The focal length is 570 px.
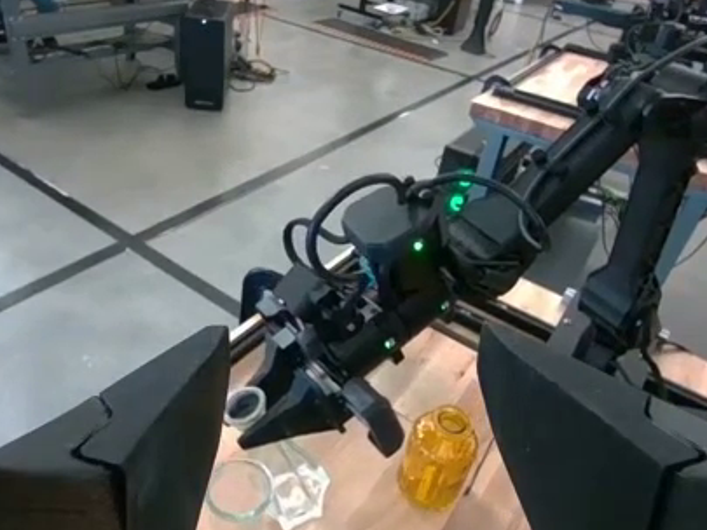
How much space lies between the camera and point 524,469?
9.2 cm

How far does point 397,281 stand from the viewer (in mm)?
434

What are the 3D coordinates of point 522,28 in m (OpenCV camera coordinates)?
(1.720, -2.425, 5.860)

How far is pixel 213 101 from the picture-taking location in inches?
143.62

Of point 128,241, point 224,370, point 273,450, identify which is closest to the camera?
point 224,370

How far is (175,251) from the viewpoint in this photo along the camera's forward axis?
91.58 inches

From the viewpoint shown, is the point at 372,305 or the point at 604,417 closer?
the point at 604,417

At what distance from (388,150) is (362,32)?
2.842m

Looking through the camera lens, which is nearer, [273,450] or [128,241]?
[273,450]

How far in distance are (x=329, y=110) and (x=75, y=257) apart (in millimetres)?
2232

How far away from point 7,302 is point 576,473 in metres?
2.235

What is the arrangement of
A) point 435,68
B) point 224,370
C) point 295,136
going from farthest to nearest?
point 435,68 → point 295,136 → point 224,370

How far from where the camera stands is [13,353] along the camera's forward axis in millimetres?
1736

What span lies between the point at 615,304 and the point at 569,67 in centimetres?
188.3

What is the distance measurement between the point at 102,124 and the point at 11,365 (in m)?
1.961

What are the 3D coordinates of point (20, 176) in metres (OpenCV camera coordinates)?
(-1.640, -0.433, 2.639)

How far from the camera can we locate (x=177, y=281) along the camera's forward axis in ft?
7.125

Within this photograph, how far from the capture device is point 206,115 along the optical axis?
11.720ft

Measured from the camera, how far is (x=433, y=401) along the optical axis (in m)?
0.708

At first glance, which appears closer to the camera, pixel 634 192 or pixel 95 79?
pixel 634 192

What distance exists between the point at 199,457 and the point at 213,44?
147.77 inches

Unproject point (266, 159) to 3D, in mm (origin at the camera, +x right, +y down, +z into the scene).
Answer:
(-503, -602, 3185)

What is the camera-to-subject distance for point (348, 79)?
457.1 centimetres
